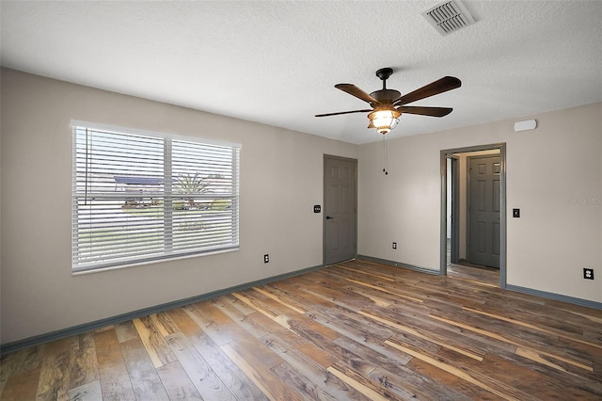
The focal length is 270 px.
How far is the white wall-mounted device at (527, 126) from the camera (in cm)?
365.6
